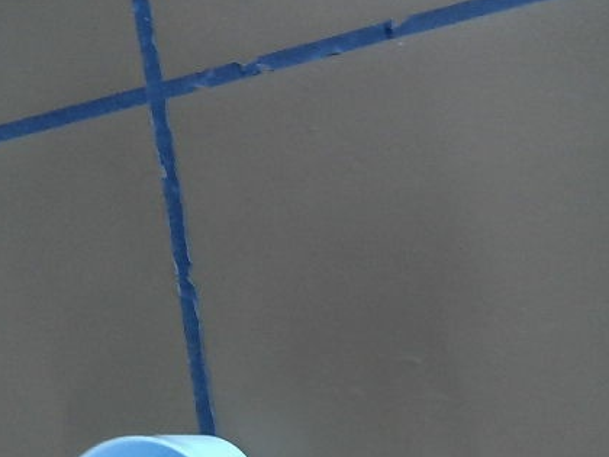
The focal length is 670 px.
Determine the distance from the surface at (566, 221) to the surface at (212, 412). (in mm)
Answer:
approx. 195 millimeters
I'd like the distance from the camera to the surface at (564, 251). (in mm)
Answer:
approx. 317 millimeters
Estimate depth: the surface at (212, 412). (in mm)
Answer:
approx. 333 millimeters
